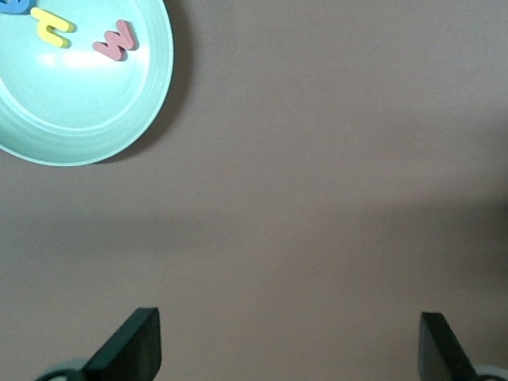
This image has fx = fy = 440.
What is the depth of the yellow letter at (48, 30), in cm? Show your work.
Physical size ~ 2.4 cm
Endpoints: (44, 40), (56, 14)
Apparent size = sqrt((56 - 44)**2 + (40 - 14)**2) = 29 px
Depth = focal length * physical size / apparent size = 440 * 2.4 / 29 = 36.4 cm
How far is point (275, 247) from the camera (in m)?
0.417
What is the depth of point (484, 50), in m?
0.386
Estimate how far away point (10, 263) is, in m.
0.419
